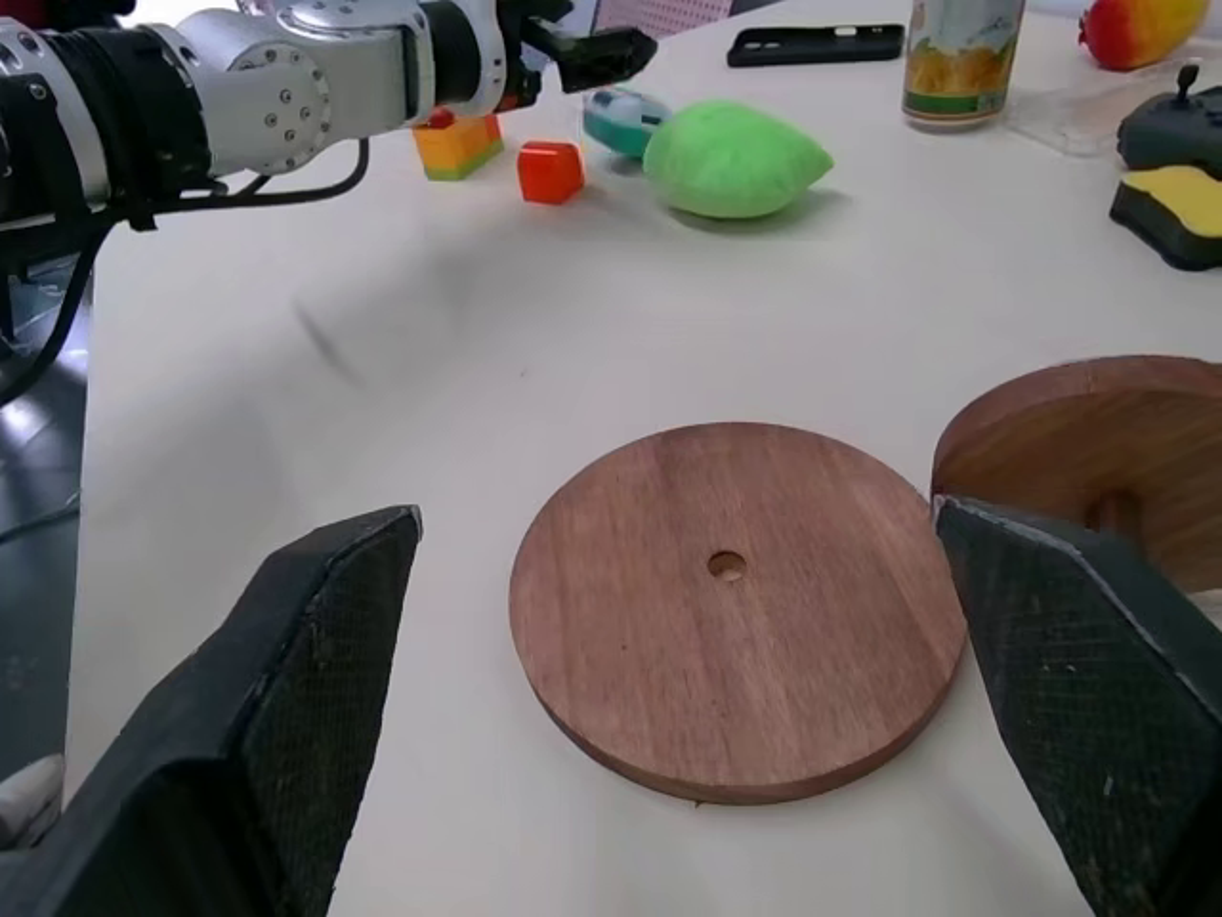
The width of the green plush is 8.9 cm.
A gripper closing on the orange block at (548, 172) needs an opening of about 4.1 cm.
Looking through the camera, the orange block at (548, 172) is about 46.8 cm away.
The distance from the camera to the green plush is 39.6 cm.
